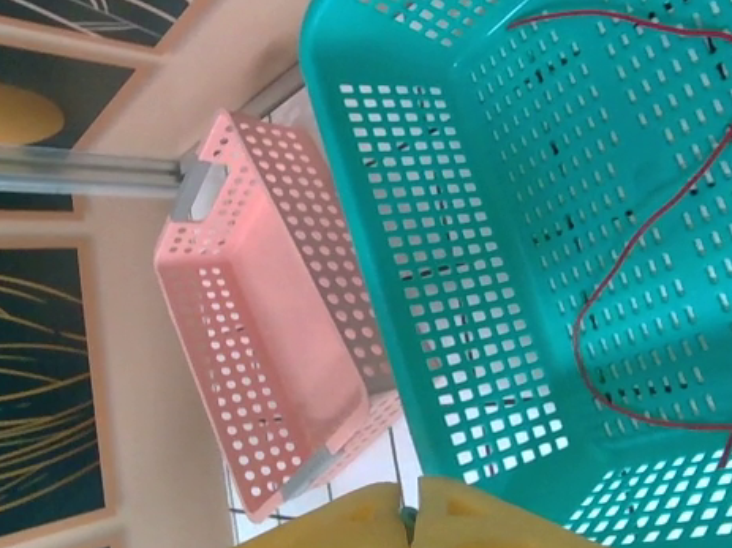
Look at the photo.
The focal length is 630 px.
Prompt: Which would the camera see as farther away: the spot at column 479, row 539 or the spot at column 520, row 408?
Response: Between the spot at column 520, row 408 and the spot at column 479, row 539, the one that lies farther from the camera is the spot at column 520, row 408.

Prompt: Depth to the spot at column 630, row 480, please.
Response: The spot at column 630, row 480 is at a depth of 0.32 metres.

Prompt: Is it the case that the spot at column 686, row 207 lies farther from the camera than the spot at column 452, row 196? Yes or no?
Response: No

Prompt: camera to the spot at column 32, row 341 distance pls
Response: The depth at the spot at column 32, row 341 is 0.72 metres.

